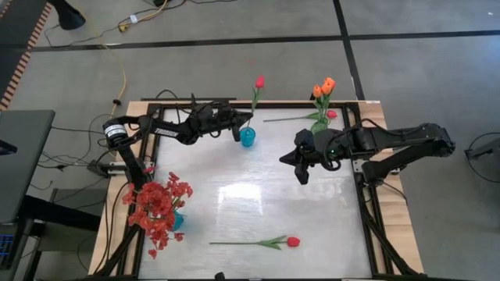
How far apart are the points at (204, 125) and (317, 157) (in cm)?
40.2
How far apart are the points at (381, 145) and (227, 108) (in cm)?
49.3
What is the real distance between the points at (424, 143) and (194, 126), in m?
0.693
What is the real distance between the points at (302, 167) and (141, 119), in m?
0.486
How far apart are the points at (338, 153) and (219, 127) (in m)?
0.452
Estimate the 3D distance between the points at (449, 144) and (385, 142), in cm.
21.3
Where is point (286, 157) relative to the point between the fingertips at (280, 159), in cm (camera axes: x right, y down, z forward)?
1.8, -0.8, -1.0
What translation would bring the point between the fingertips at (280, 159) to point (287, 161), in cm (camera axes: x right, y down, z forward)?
1.8, 0.5, -2.5
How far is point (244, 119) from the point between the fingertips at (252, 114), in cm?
3.8
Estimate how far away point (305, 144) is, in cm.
65.4
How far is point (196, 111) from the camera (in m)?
0.837
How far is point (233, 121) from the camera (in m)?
0.910
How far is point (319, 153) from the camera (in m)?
0.680
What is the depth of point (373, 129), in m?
0.639
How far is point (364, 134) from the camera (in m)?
0.632
